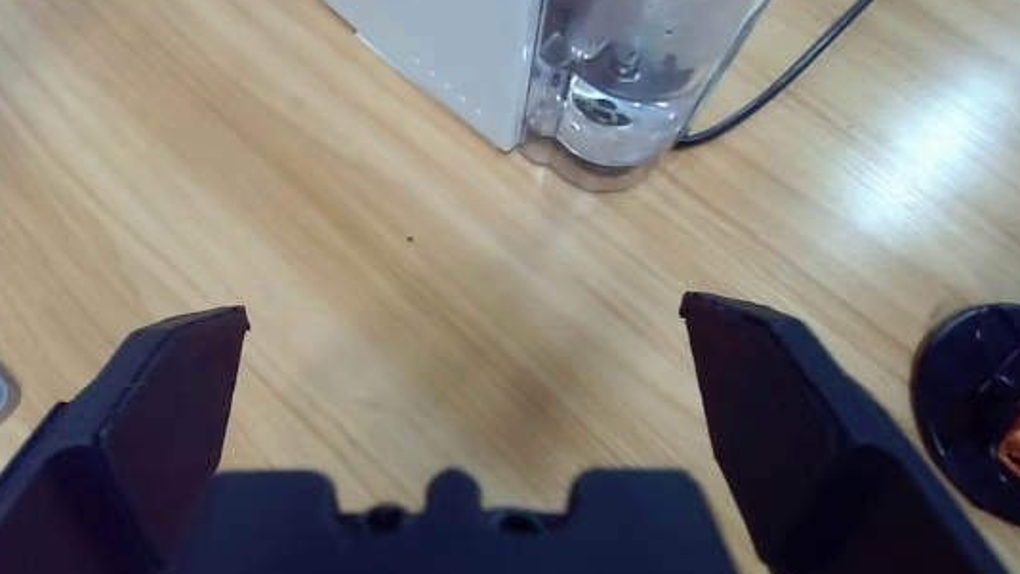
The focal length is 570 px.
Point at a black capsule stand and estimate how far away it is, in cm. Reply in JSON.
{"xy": [984, 414], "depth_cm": 26.2}
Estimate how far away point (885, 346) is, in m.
0.284
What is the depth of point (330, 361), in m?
0.286
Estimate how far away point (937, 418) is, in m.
0.266
